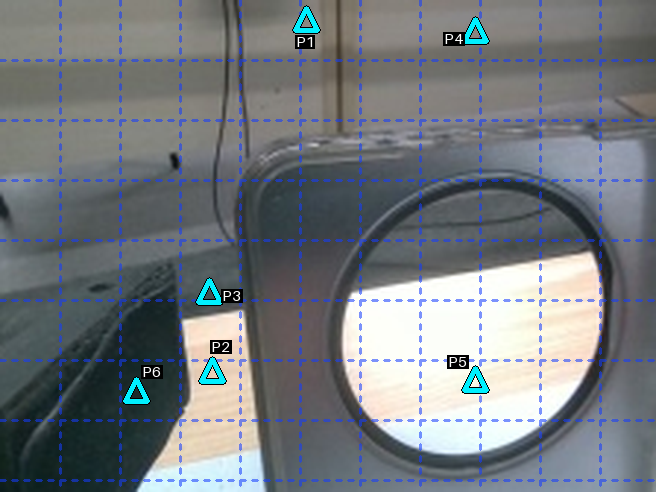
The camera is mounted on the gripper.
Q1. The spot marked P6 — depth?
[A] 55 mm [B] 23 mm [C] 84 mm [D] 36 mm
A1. C

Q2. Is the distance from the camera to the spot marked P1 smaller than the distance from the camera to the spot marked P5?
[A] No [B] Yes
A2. A

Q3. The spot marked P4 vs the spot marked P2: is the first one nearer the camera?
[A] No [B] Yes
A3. A

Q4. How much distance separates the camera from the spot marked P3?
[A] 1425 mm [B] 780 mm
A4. A

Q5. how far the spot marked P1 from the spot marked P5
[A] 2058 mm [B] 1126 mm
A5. B

